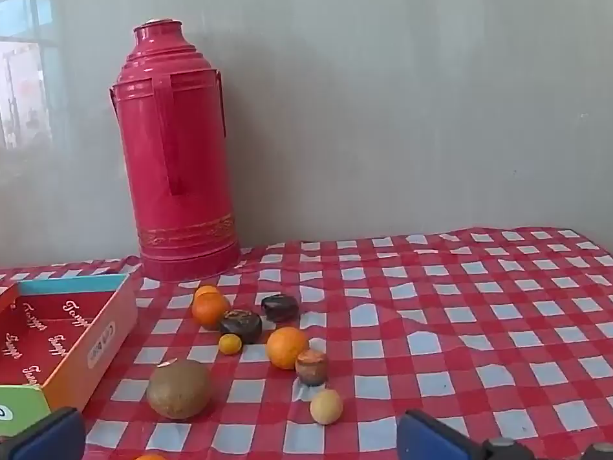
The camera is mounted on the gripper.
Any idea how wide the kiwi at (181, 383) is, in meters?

0.052 meters, roughly.

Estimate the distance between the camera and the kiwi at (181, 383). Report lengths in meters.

About 0.376 meters from the camera.

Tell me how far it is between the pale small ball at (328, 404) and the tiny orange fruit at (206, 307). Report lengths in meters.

Best guess: 0.205 meters.

